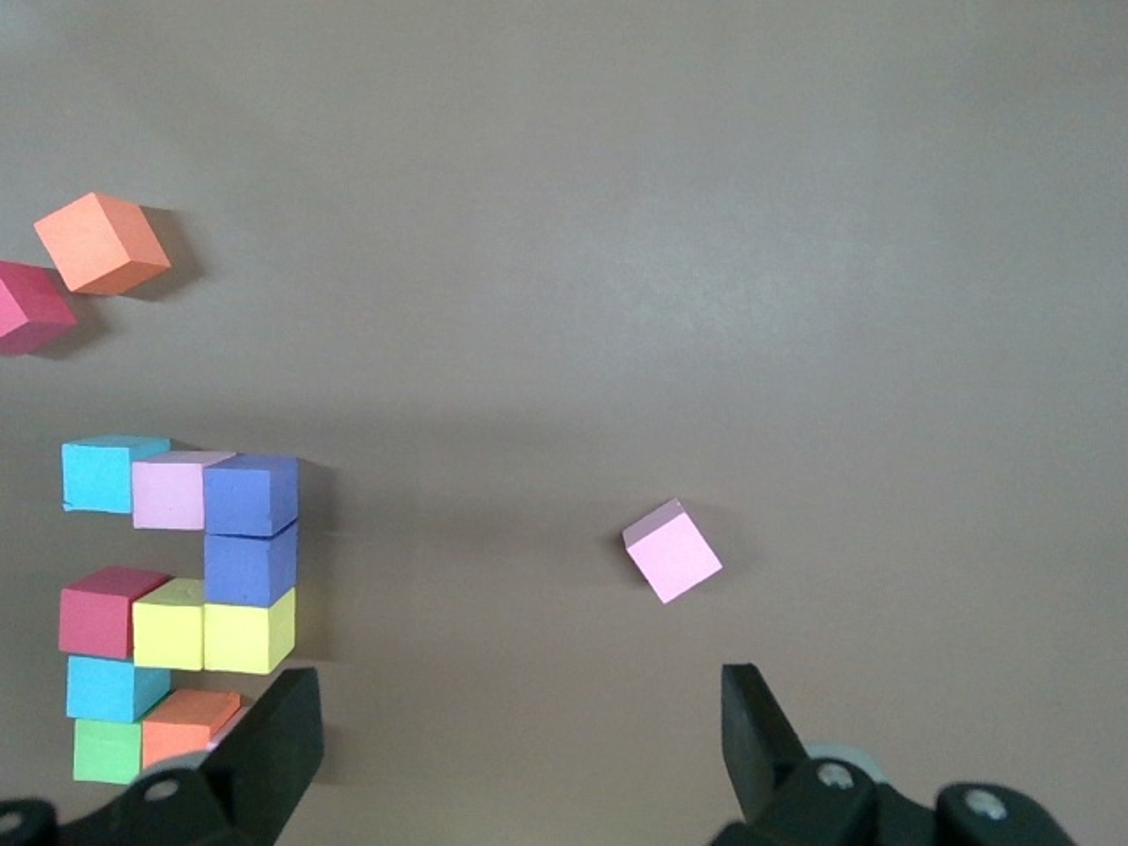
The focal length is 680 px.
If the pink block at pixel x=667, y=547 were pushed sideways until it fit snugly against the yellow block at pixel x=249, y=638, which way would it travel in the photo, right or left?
left
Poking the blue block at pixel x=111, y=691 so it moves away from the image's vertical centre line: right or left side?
right
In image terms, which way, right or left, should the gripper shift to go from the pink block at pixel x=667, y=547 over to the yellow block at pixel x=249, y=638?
left
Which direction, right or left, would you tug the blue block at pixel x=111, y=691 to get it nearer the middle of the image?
right
